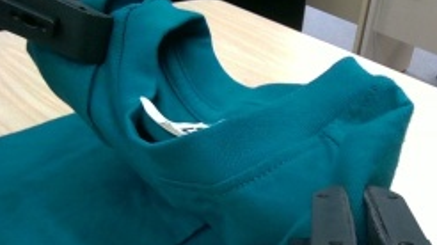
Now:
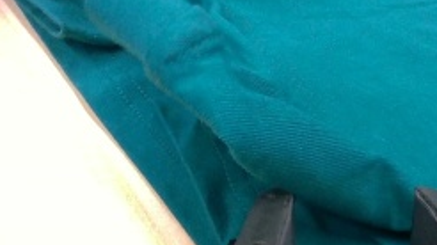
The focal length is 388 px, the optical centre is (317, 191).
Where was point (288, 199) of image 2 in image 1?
on the gripper
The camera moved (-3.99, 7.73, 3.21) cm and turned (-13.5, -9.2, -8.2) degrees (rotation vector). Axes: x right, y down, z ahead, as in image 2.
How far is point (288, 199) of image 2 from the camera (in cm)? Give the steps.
In image 1: it moves with the camera, so can't triangulate
Estimated depth ≈ 9.2 cm
